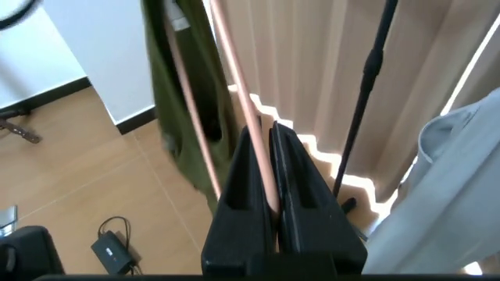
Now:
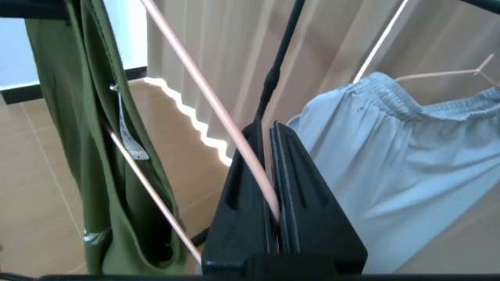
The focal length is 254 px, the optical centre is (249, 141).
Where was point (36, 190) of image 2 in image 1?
[155, 206]
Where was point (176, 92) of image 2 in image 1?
[254, 94]
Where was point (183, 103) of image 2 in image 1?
[263, 104]
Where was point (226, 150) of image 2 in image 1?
[317, 144]
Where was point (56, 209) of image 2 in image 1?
[173, 222]
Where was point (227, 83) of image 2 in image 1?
[308, 75]
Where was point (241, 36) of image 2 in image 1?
[317, 22]
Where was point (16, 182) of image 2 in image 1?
[140, 200]
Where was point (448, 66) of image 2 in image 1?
out of view
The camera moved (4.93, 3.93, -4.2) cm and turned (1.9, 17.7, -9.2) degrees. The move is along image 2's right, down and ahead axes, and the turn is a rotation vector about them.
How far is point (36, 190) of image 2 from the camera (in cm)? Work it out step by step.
Match in image 1: (155, 206)
Lens distortion: too large to triangulate
Depth ≈ 106.8 cm
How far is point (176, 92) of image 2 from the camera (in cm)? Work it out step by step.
Match in image 1: (254, 94)
Lens distortion: small
Without the rotation = (254, 94) rotated by (-1.9, -17.7, 9.2) degrees = (181, 96)
Shift in x = 181 - 176 = 5 px, too small to triangulate
Depth ≈ 146.7 cm
